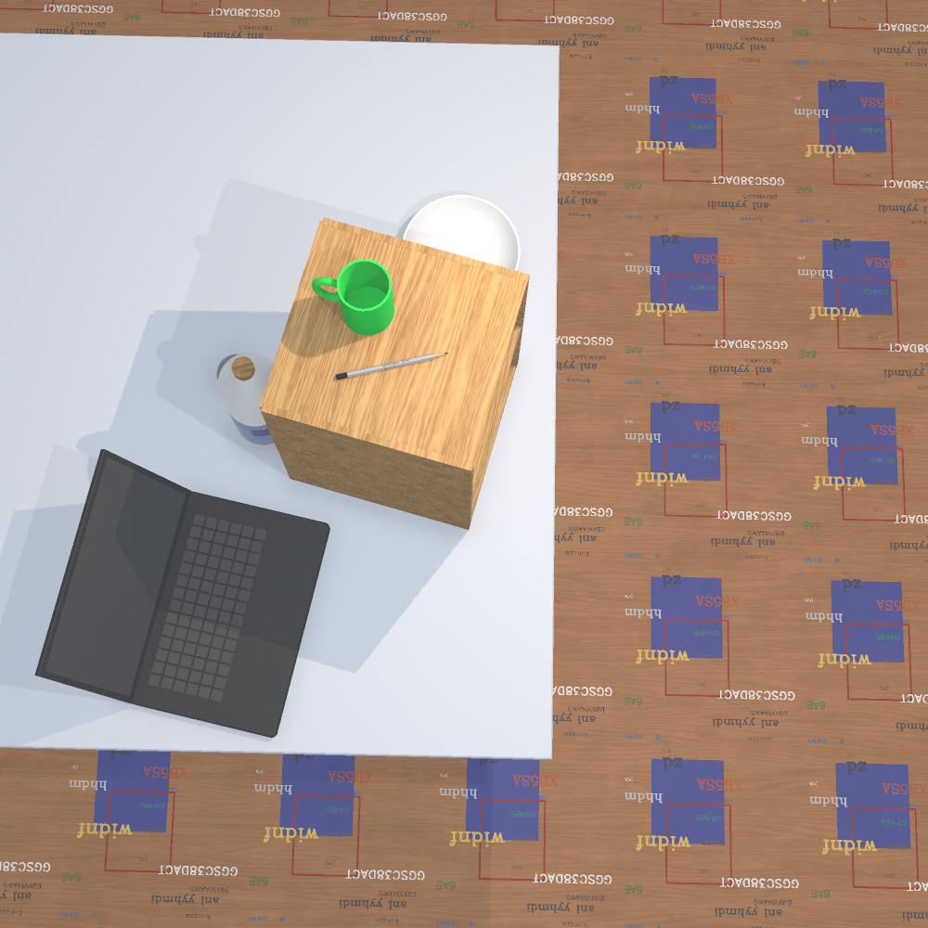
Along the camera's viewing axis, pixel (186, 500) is 8.5 ft out.
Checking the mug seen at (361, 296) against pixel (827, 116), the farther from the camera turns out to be pixel (827, 116).
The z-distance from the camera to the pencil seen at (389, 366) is 7.3 ft.
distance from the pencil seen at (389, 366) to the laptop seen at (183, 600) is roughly 1.9 ft
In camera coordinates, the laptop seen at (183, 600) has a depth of 8.4 ft.
